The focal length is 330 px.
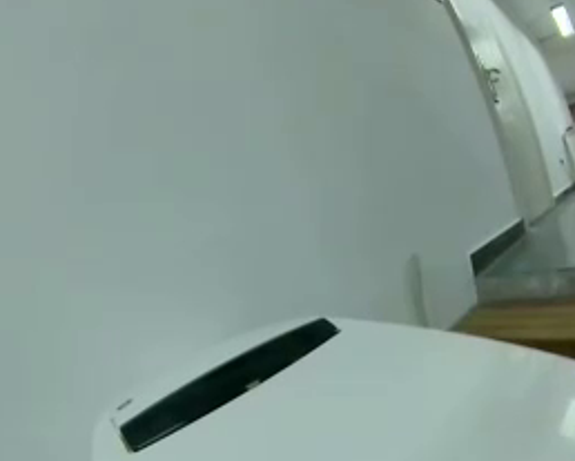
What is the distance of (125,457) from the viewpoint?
0.805 feet

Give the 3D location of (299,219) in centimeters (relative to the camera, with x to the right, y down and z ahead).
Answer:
(2.8, -2.6, 77.6)

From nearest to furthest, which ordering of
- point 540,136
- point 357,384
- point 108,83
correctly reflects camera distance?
point 357,384 → point 108,83 → point 540,136

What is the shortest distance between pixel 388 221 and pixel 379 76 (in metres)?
0.538

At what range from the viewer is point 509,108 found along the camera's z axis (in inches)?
86.62

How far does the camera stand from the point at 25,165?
47.6 centimetres

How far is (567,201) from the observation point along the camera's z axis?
2680 mm

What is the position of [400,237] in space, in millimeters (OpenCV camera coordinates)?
(336, 12, 995)

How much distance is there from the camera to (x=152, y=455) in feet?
0.794

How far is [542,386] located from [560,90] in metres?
6.589

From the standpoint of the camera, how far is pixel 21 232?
447 mm

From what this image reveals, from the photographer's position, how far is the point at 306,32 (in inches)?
38.50

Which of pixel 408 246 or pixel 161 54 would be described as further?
pixel 408 246

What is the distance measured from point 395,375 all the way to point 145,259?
0.439 meters

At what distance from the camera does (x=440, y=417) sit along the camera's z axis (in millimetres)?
220

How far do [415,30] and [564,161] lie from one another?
331.1 centimetres

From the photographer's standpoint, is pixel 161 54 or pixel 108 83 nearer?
pixel 108 83
